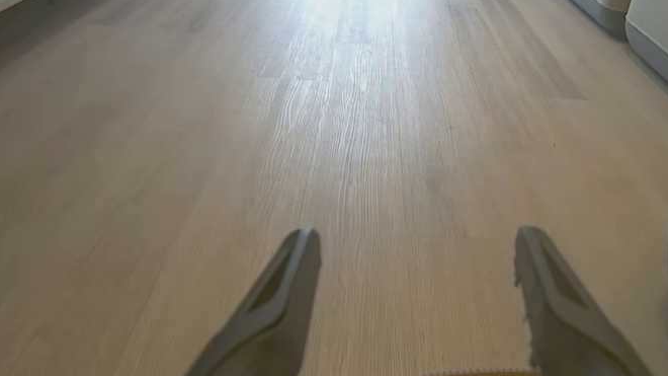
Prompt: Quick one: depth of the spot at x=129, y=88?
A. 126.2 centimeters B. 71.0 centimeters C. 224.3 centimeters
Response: A.

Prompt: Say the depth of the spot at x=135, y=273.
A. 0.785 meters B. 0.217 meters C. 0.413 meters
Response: A.

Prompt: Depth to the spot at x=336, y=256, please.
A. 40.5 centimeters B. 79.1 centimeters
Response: B.

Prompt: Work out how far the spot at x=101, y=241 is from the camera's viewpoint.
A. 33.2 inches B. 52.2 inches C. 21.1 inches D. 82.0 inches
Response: A.

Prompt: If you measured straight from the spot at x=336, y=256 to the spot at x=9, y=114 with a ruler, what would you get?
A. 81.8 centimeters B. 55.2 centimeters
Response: A.

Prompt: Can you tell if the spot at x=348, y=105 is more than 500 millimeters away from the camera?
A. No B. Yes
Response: B.

